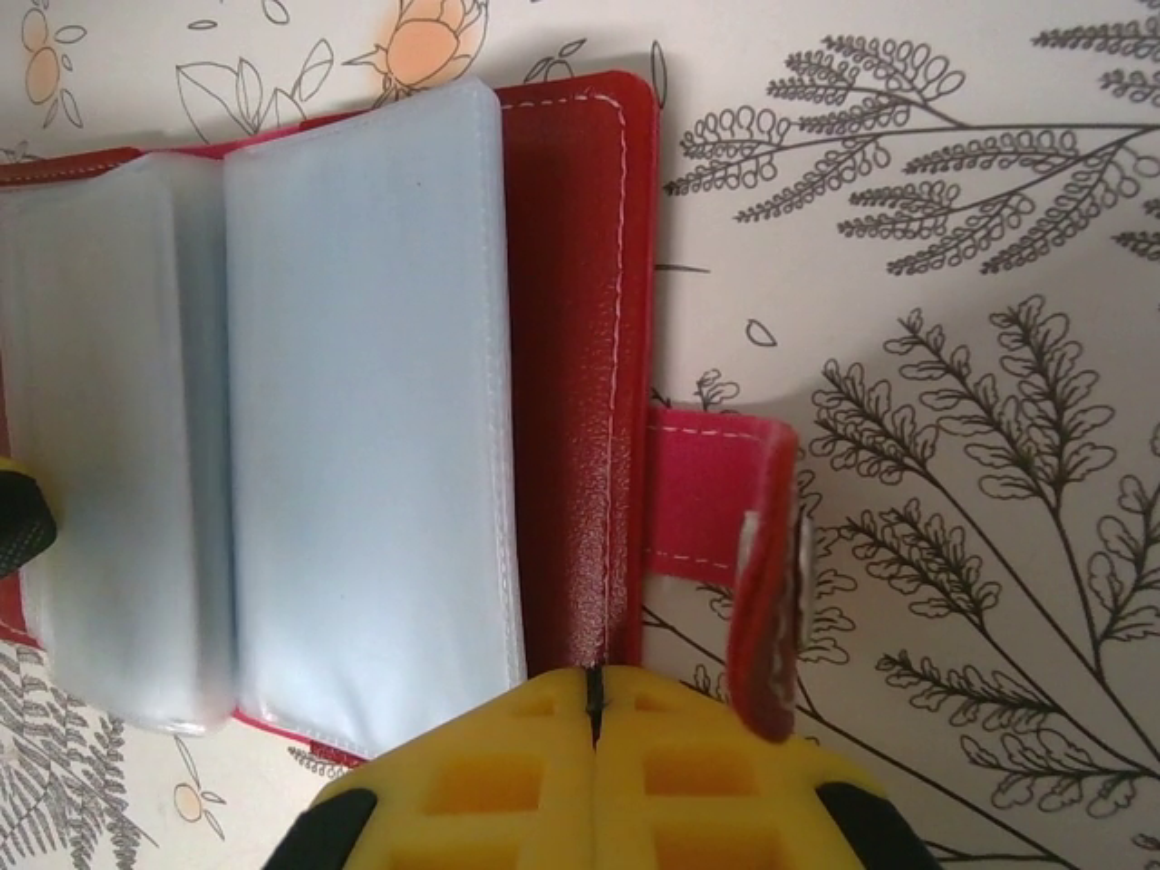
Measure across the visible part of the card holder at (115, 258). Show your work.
Real span: about 9.7 cm
Opposite edges: (109, 174), (121, 714)
Apparent span = sqrt((121 - 109)^2 + (714 - 174)^2) = 540 px
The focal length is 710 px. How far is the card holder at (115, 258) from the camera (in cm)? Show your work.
Distance from the camera = focal length * real span / apparent span = 710 * 9.7 / 540 = 12.8 cm
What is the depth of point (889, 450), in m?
0.081
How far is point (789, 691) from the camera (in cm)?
8.6
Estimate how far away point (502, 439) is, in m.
0.086
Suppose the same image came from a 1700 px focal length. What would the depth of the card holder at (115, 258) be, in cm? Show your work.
Distance from the camera = focal length * real span / apparent span = 1700 * 9.7 / 540 = 30.5 cm
